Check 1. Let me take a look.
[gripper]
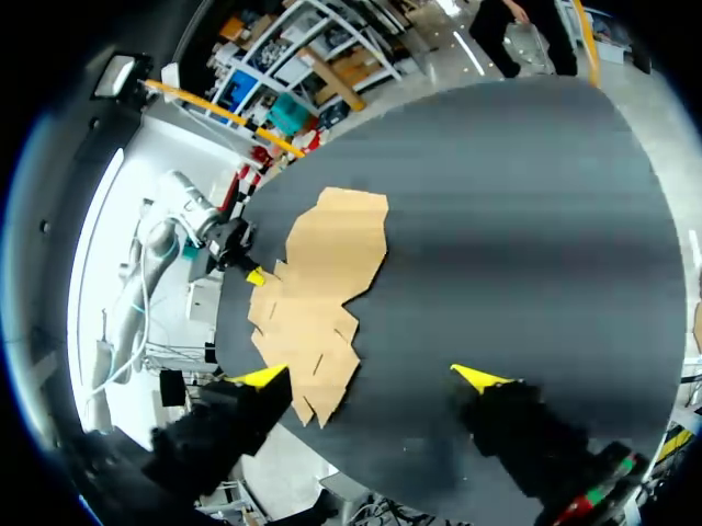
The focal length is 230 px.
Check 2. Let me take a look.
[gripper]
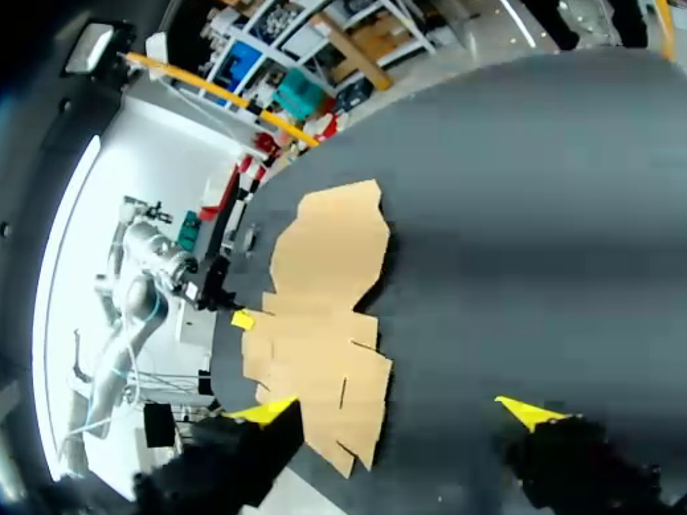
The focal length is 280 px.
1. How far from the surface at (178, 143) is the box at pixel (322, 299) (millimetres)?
I'd say 3632 mm.
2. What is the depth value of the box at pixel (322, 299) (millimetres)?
Close to 422 mm.
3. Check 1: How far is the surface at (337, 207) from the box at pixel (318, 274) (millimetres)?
About 130 mm, straight-line.
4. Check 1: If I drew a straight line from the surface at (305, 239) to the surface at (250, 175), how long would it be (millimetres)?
That's roughly 3531 mm.
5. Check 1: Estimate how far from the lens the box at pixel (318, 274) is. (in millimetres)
It's about 399 mm away.
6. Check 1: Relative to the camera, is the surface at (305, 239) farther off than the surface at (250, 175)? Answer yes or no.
No
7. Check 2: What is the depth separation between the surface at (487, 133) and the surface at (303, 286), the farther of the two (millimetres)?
Depth difference is 178 mm.
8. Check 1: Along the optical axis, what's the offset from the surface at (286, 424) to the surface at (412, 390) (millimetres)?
I'd say -127 mm.
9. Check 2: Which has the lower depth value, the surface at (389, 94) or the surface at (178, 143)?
the surface at (389, 94)
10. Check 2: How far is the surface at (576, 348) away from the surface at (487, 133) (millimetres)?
I'd say 275 mm.
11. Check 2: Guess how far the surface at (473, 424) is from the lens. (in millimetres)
About 196 mm.
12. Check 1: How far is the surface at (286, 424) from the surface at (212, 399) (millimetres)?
Best guess: 409 mm.
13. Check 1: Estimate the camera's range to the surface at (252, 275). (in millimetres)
It's roughly 475 mm from the lens.
